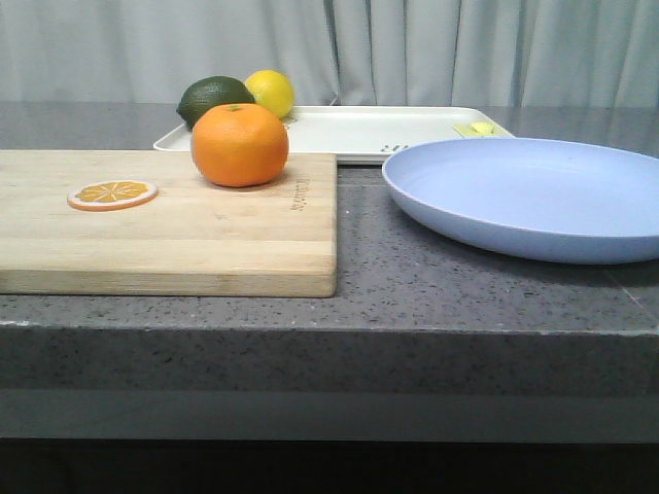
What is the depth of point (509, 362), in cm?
25.0
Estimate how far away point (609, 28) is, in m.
0.822
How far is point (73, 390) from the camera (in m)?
0.284
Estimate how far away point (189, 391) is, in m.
0.284
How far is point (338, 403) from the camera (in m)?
0.286
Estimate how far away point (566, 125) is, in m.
0.852
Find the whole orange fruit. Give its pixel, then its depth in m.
(234, 145), 0.356 m
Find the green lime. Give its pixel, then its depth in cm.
(204, 94), 58.5 cm
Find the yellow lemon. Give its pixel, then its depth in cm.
(271, 90), 64.1 cm
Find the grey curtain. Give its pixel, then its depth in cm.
(53, 51), 80.4 cm
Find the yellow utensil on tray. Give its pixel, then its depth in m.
(477, 129), 0.604 m
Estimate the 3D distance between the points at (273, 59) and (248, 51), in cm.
4.1
